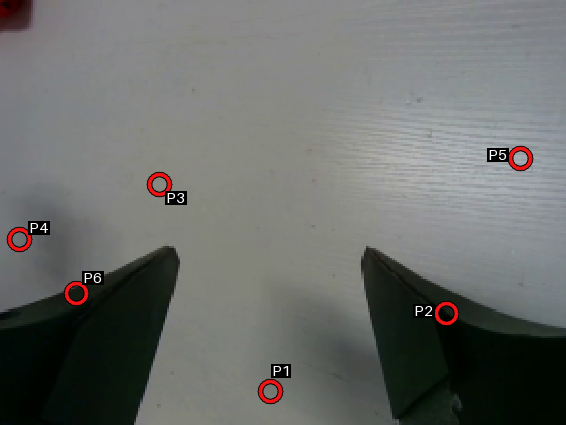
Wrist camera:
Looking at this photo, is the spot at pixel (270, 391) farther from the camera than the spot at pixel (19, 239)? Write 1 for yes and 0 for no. 0
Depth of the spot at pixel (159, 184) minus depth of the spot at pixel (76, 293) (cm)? Approximately 21.9 centimeters
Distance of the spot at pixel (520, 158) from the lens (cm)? Approximately 17.5 centimeters
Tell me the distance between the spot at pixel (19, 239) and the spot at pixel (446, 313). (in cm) Approximately 51.7 centimeters
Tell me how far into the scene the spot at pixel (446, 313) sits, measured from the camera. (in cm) Approximately 8.0 centimeters
